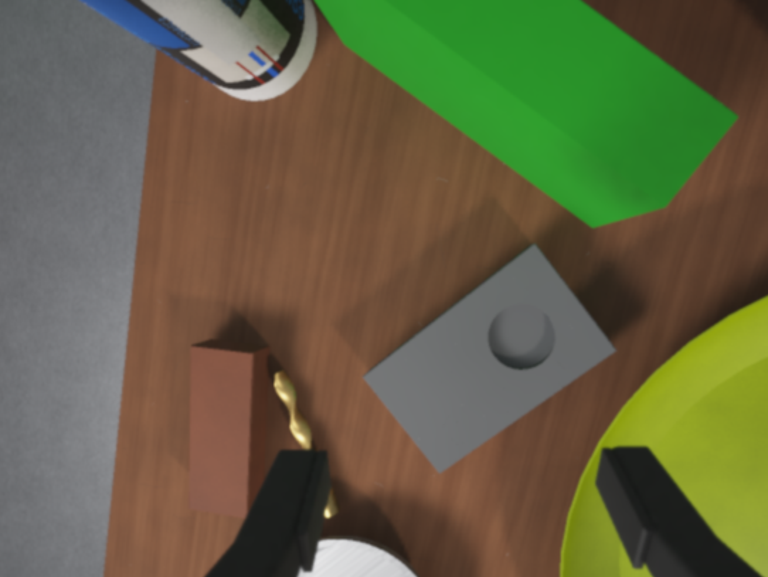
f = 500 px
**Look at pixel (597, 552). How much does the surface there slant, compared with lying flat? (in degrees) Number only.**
30

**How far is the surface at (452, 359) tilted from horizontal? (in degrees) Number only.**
0

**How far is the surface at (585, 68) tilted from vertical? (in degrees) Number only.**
90

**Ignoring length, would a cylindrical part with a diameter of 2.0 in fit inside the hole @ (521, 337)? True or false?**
False.

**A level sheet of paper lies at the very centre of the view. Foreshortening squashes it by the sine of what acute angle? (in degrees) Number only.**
78

